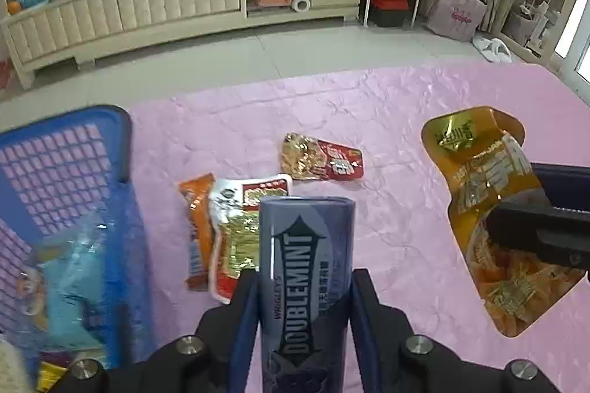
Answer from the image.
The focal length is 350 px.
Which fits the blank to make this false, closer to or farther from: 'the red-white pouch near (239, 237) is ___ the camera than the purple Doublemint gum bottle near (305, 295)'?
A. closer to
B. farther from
A

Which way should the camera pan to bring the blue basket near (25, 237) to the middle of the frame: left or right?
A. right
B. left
B

